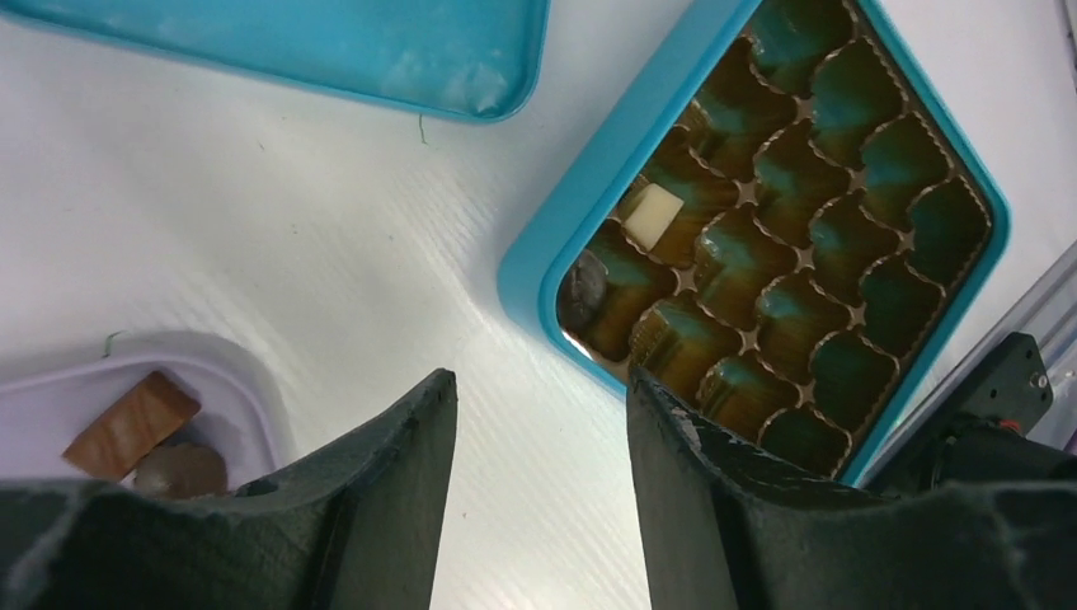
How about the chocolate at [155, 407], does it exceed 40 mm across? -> No
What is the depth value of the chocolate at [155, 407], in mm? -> 179 mm
